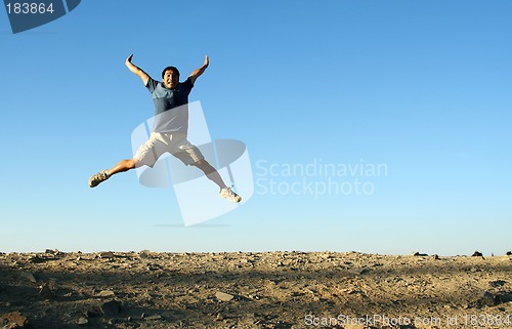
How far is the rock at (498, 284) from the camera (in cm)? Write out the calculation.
Edge pixels: (488, 284), (506, 282)
Physical size ≈ 31.5 cm
Apparent size = sqrt((506 - 488)^2 + (284 - 282)^2) = 18 px
Focal length ≈ 540 px
Depth = focal length * physical size / apparent size = 540 * 31.5 / 18 = 945.0 cm
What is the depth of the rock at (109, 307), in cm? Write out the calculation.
Edge pixels: (100, 307), (121, 307)
Physical size ≈ 31.1 cm
Apparent size = 121 - 100 = 21 px
Depth = focal length * physical size / apparent size = 540 * 31.1 / 21 = 799.7 cm
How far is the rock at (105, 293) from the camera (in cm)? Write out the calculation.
Edge pixels: (96, 294), (114, 293)
Physical size ≈ 29.2 cm
Apparent size = sqrt((114 - 96)^2 + (294 - 293)^2) = 18 px
Depth = focal length * physical size / apparent size = 540 * 29.2 / 18 = 876.0 cm
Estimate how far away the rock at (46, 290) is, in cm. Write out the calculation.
Edge pixels: (46, 282), (46, 299)
Physical size ≈ 25.8 cm
Apparent size = 299 - 282 = 17 px
Depth = focal length * physical size / apparent size = 540 * 25.8 / 17 = 819.5 cm
